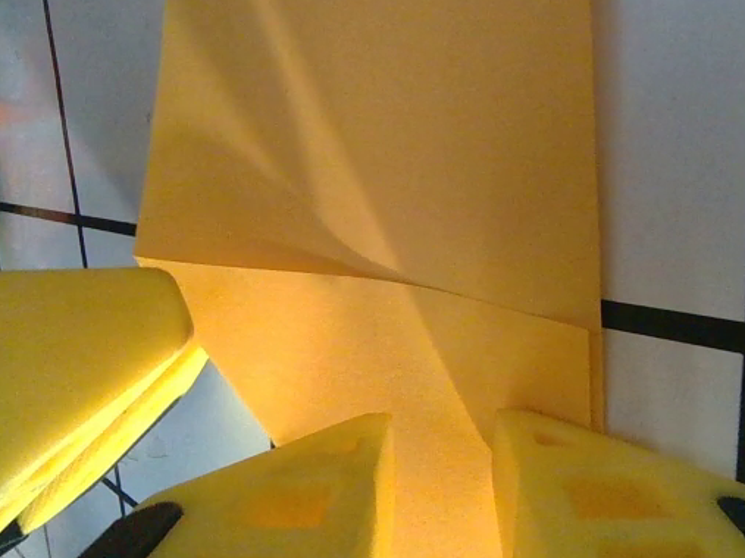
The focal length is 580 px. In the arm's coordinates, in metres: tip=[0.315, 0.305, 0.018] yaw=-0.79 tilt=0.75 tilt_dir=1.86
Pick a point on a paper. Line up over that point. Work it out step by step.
Paper: at (390, 90)
Going straight down, the gripper lands at: (464, 429)
Gap right in the image ≈ -0.013 m
Gap up in the image ≈ 0.057 m
Image right, in the arm's axes = (cos(yaw), sin(yaw)) = (cos(-0.79), sin(-0.79)) = (0.704, -0.710)
Image up, in the arm's axes = (-sin(yaw), cos(yaw)) = (0.710, 0.704)
Move = gap right * image right + gap up * image up = -0.013 * (0.704, -0.710) + 0.057 * (0.710, 0.704) = (0.031, 0.049) m
Goal = tip + move = (0.315, 0.305) + (0.031, 0.049) = (0.346, 0.354) m
Distance to move = sqrt(0.031^2 + 0.049^2) = 0.058 m
Lined up to begin with (within 0.02 m)? 0.058 >= 0.02, so no
